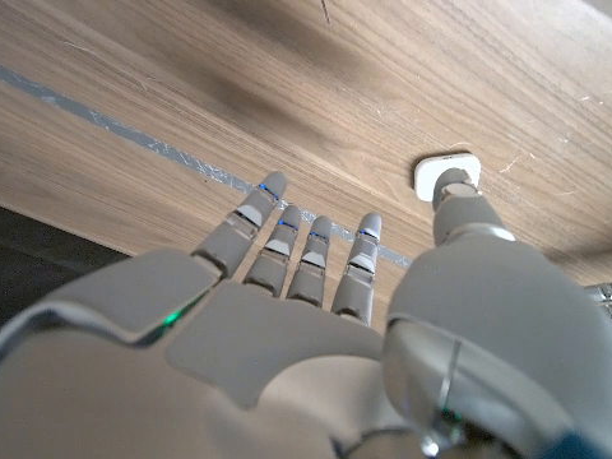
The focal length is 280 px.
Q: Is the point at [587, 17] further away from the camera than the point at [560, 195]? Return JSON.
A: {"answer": false}
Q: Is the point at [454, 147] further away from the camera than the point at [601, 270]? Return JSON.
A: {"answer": false}
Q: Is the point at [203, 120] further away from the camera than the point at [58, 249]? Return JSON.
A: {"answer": false}
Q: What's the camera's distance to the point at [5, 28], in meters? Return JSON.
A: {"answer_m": 0.270}
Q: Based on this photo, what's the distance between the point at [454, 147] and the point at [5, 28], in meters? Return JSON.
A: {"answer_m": 0.411}
